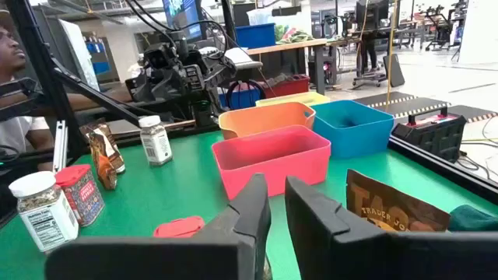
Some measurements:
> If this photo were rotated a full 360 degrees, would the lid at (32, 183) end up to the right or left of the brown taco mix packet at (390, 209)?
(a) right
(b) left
b
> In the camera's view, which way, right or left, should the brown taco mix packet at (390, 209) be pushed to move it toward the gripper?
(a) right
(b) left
b
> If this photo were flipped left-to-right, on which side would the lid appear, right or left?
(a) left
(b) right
b
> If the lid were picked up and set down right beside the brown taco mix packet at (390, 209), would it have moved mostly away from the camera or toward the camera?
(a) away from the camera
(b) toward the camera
b
